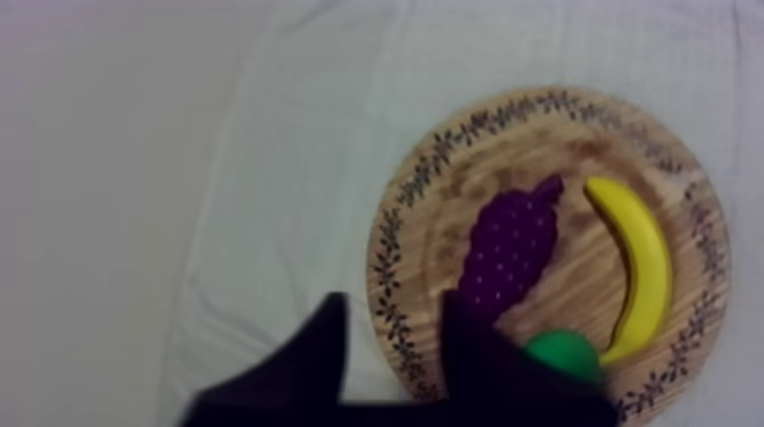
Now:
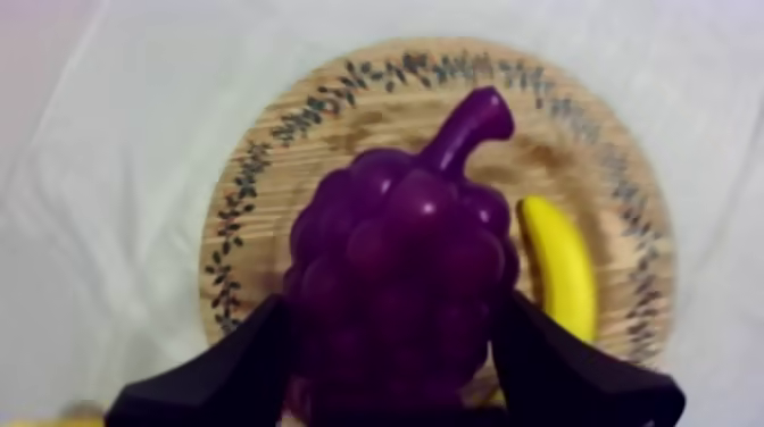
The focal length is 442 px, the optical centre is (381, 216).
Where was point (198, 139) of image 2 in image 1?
[340, 223]
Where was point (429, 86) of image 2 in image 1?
[494, 132]
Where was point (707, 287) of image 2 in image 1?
[745, 194]
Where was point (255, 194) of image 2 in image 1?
[398, 246]
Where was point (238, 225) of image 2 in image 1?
[392, 273]
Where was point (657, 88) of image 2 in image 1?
[650, 67]
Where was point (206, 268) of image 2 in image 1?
[377, 312]
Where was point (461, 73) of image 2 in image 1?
[513, 115]
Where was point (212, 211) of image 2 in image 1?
[369, 269]
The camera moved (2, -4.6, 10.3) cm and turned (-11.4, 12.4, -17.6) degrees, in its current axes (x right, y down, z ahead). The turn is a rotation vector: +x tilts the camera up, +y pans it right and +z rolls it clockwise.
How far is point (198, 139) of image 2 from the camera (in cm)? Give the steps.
Same point in image 1: (340, 223)
Lens distortion: too large to triangulate
Estimated depth ≈ 31.4 cm
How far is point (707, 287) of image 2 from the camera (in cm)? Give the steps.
Same point in image 1: (745, 194)
Lens distortion: too large to triangulate
Estimated depth ≈ 24.8 cm
